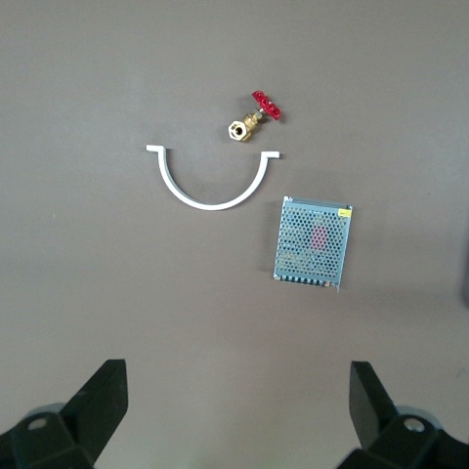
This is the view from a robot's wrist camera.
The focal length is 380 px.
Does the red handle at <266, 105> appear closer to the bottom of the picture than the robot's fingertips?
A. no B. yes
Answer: A
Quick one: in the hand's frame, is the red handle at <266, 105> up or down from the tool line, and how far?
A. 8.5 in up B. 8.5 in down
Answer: A
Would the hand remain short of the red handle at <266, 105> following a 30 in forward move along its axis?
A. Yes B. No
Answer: B
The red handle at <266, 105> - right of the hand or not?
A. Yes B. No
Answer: A
